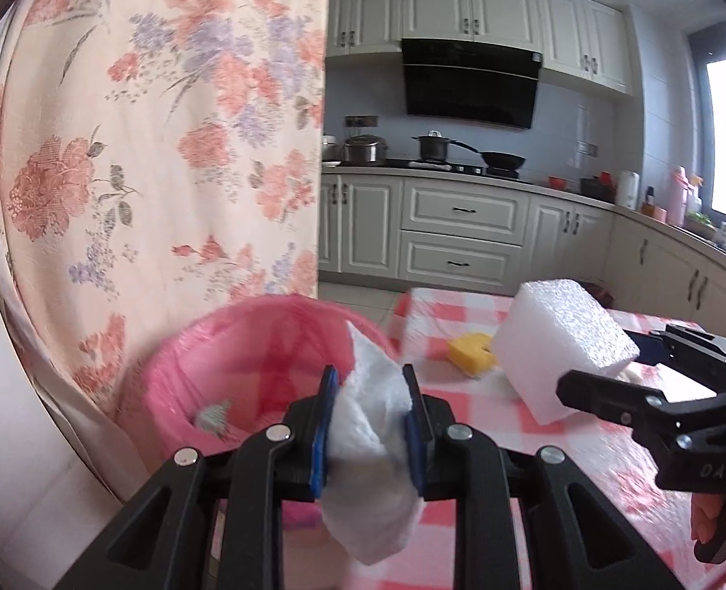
distance camera to pixel (x=194, y=211) (m): 0.375
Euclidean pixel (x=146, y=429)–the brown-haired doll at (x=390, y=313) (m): Not in the image.
deeper of pixel (x=372, y=216) and the floral curtain at (x=159, y=170): pixel (x=372, y=216)
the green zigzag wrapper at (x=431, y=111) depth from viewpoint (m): No green zigzag wrapper visible.
distance from pixel (x=418, y=451) to pixel (x=336, y=53) (m): 2.297
estimated depth of the pink-lined trash bin at (x=249, y=370) (m): 0.382
pixel of the foam block: (x=565, y=340)
